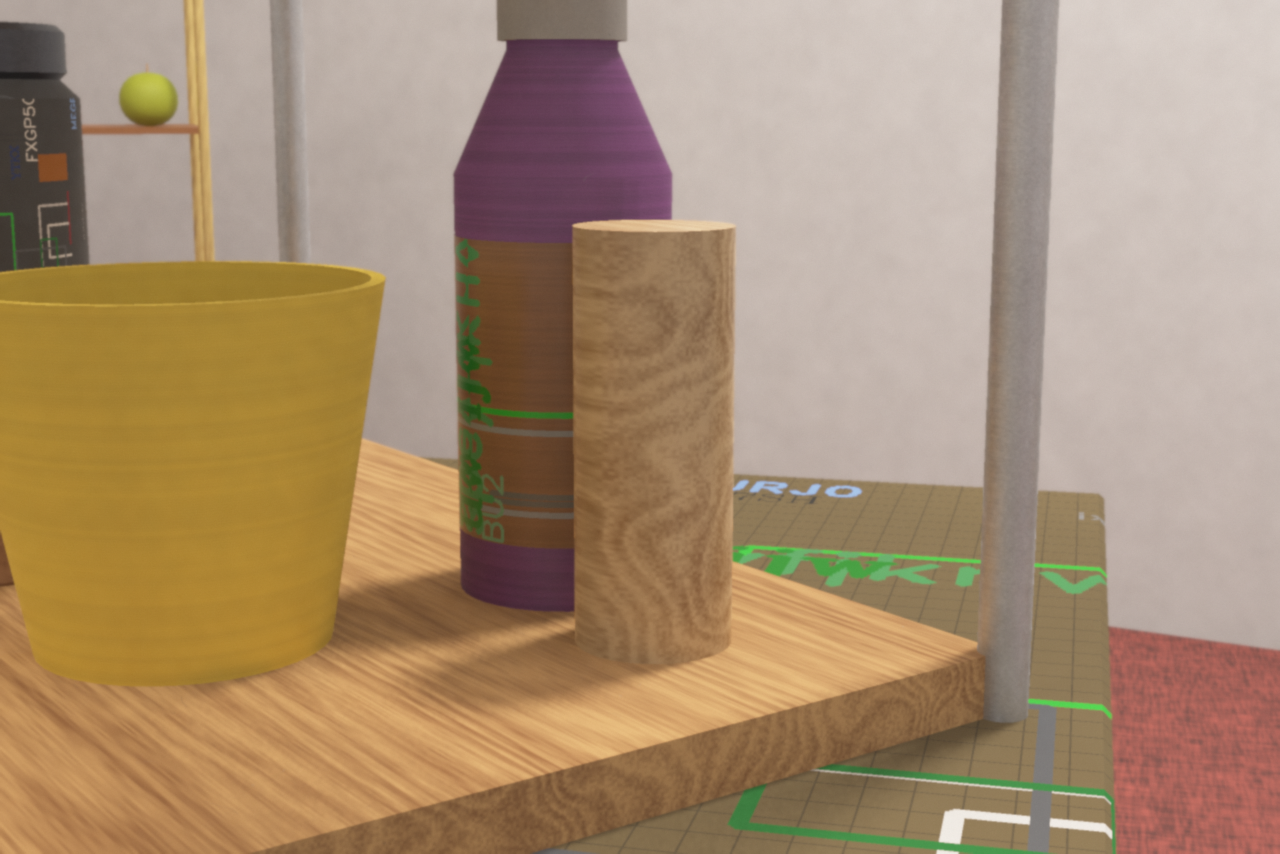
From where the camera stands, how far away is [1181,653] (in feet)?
8.086

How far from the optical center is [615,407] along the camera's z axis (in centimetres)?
35.9

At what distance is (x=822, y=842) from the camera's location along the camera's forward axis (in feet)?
1.028

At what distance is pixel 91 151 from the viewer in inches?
133.64

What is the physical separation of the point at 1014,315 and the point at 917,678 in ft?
0.252

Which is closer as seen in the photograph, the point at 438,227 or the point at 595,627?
the point at 595,627

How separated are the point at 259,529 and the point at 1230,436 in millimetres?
2299

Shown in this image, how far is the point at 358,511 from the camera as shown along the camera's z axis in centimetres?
50.2

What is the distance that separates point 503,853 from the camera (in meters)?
0.305

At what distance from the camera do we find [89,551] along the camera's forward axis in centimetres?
34.4

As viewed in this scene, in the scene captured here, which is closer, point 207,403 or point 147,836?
point 147,836

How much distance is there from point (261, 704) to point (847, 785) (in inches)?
4.52

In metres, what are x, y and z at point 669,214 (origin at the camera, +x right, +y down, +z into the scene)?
(0.007, -0.049, 0.407)

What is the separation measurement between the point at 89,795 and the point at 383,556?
160 millimetres

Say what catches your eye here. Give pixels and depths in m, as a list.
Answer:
- cup [181, 461]: 0.338 m
- bottle [516, 281]: 0.392 m

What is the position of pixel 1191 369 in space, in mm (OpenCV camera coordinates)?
(775, -81, 2474)

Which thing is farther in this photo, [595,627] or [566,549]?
[566,549]

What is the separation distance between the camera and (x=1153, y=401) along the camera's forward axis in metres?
2.507
